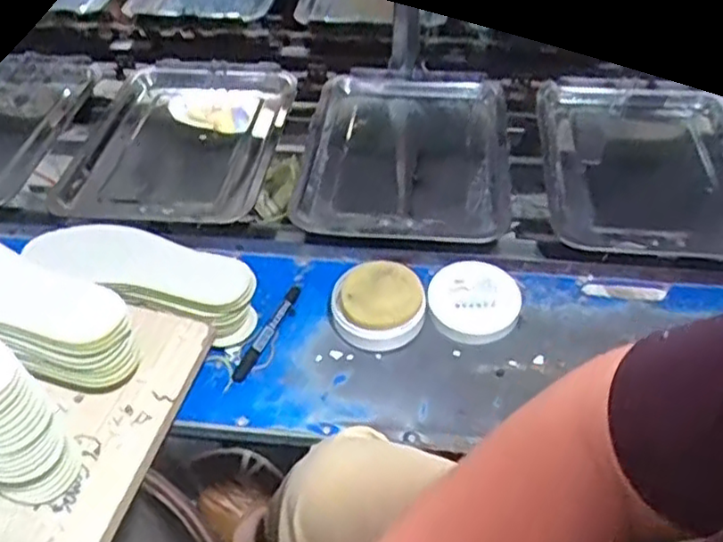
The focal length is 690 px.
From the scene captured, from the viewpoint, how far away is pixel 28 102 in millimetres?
1090

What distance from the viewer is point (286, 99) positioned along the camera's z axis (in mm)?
1100

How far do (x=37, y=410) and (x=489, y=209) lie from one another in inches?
22.88

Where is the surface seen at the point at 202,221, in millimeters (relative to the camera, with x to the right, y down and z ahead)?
(-201, -63, 871)

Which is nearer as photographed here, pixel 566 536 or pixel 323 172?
pixel 566 536

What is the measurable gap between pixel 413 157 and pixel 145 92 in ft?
1.676

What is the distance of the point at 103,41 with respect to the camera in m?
1.307

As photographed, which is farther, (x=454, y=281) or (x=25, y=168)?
(x=25, y=168)

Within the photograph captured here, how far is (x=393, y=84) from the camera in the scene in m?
1.173

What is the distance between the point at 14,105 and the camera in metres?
1.087

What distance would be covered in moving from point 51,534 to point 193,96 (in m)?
0.740

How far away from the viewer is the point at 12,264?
68.4 cm

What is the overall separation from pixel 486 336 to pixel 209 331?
0.307 m

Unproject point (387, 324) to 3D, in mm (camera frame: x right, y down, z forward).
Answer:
(29, 61, 774)

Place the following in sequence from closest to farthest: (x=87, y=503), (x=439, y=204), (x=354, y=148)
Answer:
(x=87, y=503) → (x=439, y=204) → (x=354, y=148)

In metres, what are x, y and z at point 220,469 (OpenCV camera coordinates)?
(-0.237, 0.333, 1.155)

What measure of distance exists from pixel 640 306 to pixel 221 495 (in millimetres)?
641

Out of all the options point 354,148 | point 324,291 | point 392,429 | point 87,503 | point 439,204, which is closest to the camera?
point 87,503

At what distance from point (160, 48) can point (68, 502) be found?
0.963 metres

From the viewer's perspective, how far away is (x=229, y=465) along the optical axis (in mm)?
1154

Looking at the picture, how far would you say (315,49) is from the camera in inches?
49.59

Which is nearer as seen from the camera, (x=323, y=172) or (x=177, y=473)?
(x=323, y=172)

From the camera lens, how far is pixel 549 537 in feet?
1.169
